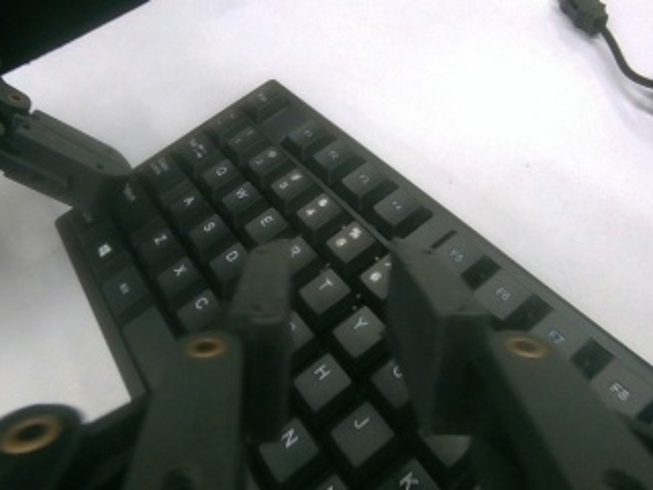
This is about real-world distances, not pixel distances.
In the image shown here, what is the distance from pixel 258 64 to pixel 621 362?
236 millimetres

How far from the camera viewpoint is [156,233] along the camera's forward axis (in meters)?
0.178

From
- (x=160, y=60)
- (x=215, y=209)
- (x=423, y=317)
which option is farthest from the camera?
(x=160, y=60)

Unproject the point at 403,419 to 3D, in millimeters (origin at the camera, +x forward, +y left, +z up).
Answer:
(126, -21, -49)

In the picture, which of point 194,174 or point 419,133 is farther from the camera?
point 419,133

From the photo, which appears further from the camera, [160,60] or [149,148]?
[160,60]

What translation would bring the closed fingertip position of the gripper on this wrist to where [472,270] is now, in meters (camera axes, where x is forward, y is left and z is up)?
(0.034, -0.045, -0.002)

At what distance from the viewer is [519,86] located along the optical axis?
0.224 meters

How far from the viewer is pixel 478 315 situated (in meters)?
0.072

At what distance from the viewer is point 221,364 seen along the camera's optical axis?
0.065m

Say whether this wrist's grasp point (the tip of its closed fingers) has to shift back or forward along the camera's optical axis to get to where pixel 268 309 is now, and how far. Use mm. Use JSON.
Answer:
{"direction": "back", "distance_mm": 37}

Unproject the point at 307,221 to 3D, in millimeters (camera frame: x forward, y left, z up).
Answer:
(167, 7, 9)

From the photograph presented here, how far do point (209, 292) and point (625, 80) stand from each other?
21.4cm

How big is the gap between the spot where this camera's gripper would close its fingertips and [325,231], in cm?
5.5

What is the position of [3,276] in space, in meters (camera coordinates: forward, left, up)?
(0.203, 0.155, -0.015)

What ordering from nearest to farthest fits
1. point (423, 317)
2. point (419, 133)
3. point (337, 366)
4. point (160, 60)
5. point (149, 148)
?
point (423, 317), point (337, 366), point (419, 133), point (149, 148), point (160, 60)

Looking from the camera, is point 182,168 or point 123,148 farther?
point 123,148

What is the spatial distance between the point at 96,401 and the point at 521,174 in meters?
0.194

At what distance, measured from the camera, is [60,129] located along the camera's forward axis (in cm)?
16.9

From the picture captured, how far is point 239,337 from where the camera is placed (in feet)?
0.234

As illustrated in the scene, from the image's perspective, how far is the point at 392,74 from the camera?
244 mm

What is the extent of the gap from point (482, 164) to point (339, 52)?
118 mm

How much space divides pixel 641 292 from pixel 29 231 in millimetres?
267

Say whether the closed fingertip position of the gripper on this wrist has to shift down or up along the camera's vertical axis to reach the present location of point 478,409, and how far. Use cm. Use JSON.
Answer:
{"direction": "down", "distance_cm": 1.9}

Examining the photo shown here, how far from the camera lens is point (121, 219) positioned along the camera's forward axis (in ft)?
0.611

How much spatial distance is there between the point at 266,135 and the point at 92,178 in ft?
0.251

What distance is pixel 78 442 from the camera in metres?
0.054
